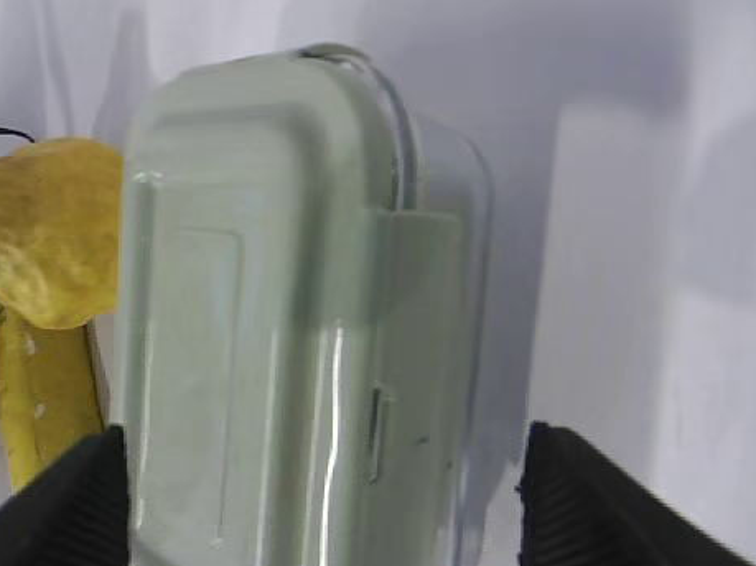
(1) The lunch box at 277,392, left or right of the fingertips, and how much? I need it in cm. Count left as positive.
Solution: +0.8
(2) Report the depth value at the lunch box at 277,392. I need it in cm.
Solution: 15.7
